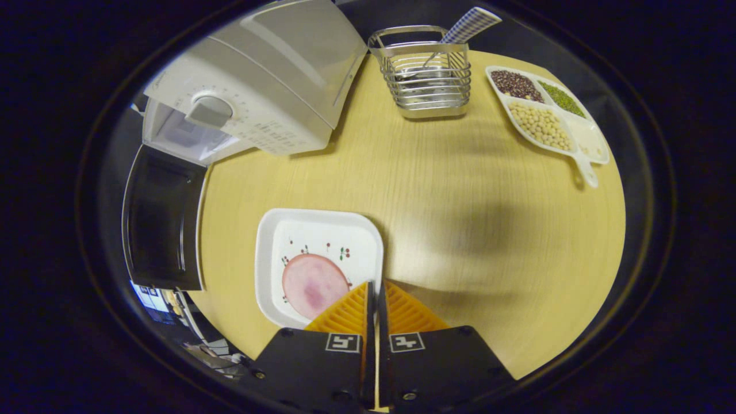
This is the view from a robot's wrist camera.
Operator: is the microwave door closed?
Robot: no, it's open
Operator: Give me the depth of pixel (254, 284).
Robot: About 20.5cm
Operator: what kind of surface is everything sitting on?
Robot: a light wooden table
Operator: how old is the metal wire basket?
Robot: i can't tell its age from a photo.
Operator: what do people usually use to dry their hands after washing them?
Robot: a towel
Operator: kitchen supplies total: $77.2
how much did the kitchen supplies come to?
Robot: they came to $77.2.
